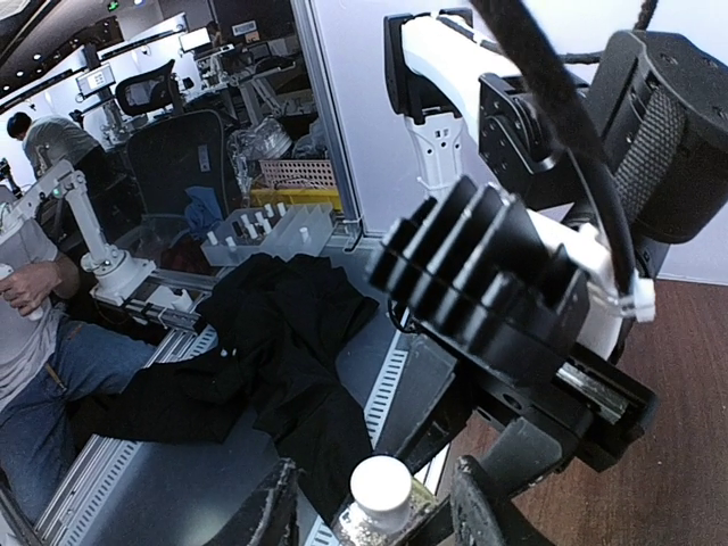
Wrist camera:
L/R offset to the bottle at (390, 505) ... Right 0.004 m.
